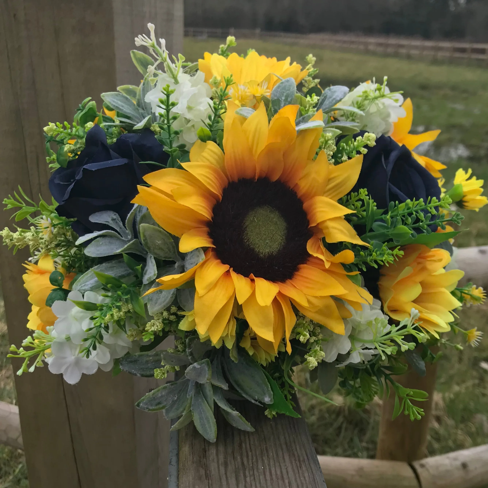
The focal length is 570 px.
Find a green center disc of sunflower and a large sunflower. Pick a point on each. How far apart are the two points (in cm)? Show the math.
Green center disc of sunflower: at (265, 231), depth ≈ 33.8 cm
Large sunflower: at (260, 226), depth ≈ 33.9 cm
Gap in the image plane ≈ 0.4 cm
Depth gap = 33.9 - 33.8 = 0.1 cm
Distance = √(gap in the image plane² + depth gap²) = √(0.4² + 0.1²) = 0.4 cm
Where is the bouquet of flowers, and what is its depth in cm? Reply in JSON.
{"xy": [242, 239], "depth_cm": 33.4}
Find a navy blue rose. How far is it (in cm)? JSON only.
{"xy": [104, 176], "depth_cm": 33.3}
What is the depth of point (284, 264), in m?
0.336
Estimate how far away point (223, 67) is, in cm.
37.2
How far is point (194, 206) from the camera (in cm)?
31.4
